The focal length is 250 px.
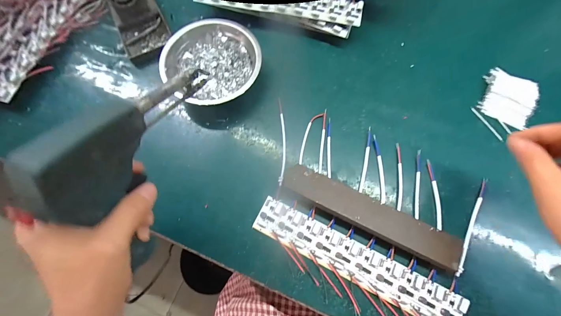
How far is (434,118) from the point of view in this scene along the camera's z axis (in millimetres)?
334

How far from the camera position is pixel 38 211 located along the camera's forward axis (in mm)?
150

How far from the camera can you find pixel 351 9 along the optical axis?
1.145ft

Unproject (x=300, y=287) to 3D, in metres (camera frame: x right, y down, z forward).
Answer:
(0.022, 0.143, 0.276)

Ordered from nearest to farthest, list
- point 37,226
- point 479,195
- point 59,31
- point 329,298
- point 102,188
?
point 37,226 < point 102,188 < point 329,298 < point 479,195 < point 59,31

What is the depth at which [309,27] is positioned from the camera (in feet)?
1.190

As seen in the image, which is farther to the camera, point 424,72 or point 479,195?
point 424,72

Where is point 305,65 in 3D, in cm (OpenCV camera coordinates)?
(3.6, -13.4, 36.0)

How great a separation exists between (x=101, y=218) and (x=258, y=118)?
209 millimetres

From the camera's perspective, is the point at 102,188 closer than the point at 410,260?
Yes

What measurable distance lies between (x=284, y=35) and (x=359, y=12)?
4.34 inches

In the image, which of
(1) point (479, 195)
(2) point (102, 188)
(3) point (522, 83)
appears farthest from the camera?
(3) point (522, 83)

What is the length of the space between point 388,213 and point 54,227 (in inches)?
11.49

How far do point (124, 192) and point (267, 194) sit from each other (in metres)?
0.154

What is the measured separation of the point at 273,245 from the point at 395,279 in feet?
0.455

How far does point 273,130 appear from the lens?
0.331 metres

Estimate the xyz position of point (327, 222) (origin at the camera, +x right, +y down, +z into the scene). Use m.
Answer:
(0.056, 0.076, 0.295)

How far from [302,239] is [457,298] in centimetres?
17.6

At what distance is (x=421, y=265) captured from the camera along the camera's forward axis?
0.907 ft

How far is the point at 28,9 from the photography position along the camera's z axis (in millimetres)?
371

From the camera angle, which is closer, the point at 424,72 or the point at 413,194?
the point at 413,194

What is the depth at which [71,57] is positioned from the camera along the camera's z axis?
0.359 meters

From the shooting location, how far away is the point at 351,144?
323mm
